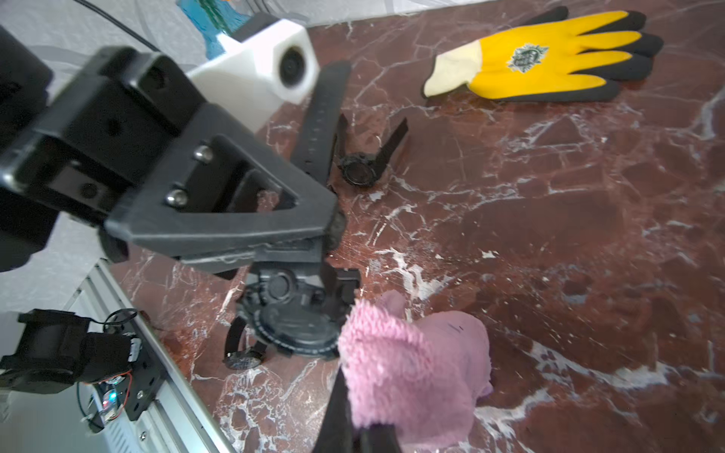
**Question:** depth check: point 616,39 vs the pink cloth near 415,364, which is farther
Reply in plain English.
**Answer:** Given point 616,39 and the pink cloth near 415,364, the farther one from the lens is point 616,39.

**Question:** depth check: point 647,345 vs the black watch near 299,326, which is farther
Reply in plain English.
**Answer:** Given point 647,345 and the black watch near 299,326, the farther one from the lens is point 647,345.

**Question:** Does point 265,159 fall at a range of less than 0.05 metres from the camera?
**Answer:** no

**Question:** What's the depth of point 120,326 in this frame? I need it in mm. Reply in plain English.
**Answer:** From the viewpoint of this photo, point 120,326 is 451 millimetres away.

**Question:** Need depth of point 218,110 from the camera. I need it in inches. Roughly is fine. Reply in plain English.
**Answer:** The depth of point 218,110 is 5 inches.

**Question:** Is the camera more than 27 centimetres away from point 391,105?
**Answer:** yes

